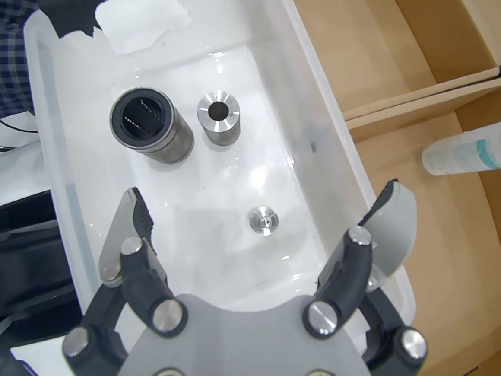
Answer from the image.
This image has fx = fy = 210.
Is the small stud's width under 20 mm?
no

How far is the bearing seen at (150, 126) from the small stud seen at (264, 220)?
150 mm

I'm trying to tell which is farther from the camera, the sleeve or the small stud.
the small stud

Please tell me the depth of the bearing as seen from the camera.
199 mm

